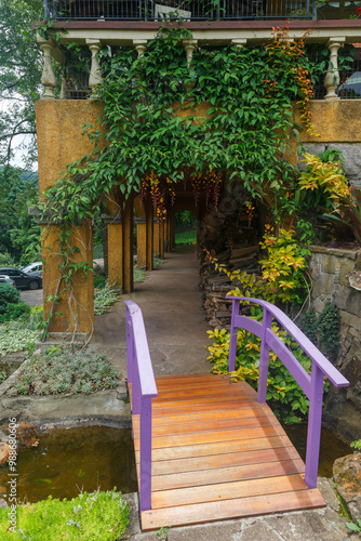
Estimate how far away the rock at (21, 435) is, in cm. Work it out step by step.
Edge pixels: (10, 423), (37, 445)
Physical size ~ 34.2 cm
Apparent size = sqrt((37 - 10)**2 + (445 - 423)**2) = 35 px
Focal length ~ 360 px
Depth = focal length * physical size / apparent size = 360 * 34.2 / 35 = 351.8 cm
